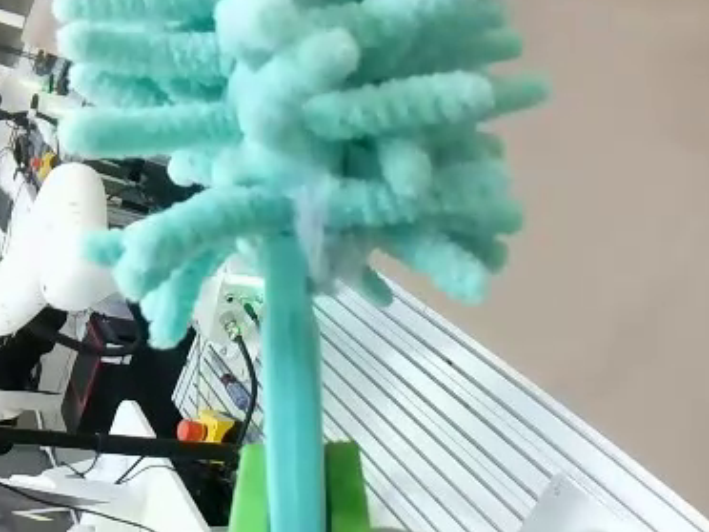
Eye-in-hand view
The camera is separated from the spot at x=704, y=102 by 20.5 inches.
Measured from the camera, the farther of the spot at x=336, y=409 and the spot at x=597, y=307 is the spot at x=336, y=409.
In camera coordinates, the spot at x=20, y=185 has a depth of 99.6 inches.
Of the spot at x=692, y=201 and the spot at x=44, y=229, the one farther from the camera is the spot at x=44, y=229.
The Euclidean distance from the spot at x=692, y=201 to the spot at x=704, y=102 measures 3.4 inches.
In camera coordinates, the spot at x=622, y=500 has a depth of 25.2 inches.
